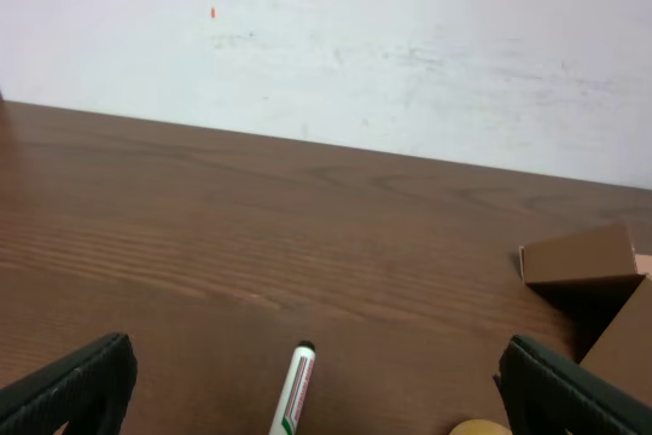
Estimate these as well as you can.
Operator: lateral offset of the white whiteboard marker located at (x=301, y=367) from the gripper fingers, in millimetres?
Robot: 7 mm left
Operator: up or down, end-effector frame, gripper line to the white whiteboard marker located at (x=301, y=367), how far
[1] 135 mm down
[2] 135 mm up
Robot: 1
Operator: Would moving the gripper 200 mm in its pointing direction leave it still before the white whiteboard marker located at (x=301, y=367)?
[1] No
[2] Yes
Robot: 1
